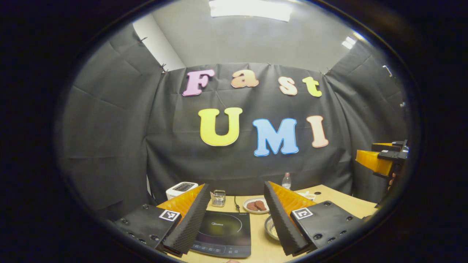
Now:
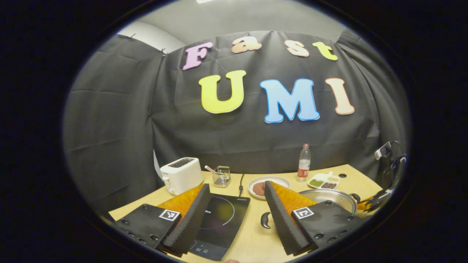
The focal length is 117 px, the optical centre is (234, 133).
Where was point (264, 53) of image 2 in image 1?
[259, 90]
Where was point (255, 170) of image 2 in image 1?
[244, 192]
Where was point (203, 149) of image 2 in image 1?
[199, 175]
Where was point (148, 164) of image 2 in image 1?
[141, 183]
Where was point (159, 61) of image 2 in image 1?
[159, 78]
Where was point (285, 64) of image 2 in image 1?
[275, 102]
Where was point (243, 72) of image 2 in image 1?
[240, 110]
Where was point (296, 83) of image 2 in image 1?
[282, 122]
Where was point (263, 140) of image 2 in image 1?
[252, 169]
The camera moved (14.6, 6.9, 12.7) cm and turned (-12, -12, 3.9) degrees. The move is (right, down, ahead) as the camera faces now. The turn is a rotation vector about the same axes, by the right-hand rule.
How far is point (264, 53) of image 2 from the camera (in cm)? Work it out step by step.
In image 1: (259, 90)
Lens distortion: too large to triangulate
Depth ≈ 65.9 cm
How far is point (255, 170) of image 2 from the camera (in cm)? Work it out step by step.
In image 1: (244, 192)
Lens distortion: too large to triangulate
Depth ≈ 73.6 cm
